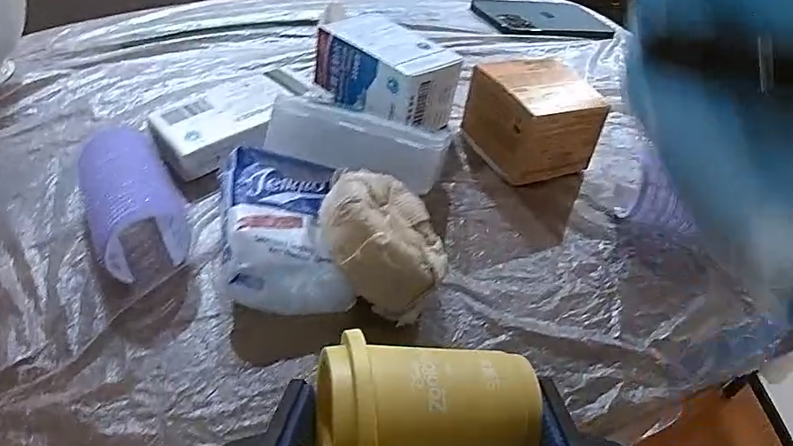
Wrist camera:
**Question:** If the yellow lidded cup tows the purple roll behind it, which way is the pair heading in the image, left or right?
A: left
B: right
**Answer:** B

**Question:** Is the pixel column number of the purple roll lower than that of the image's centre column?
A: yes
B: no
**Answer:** A

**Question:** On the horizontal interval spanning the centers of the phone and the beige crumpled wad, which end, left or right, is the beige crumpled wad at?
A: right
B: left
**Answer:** B

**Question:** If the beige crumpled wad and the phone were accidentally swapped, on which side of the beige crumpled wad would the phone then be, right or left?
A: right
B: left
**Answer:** B

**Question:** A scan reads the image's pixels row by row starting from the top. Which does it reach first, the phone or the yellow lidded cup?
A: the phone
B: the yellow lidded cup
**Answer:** A

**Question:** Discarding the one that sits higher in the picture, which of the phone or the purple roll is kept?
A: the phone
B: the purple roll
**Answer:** B

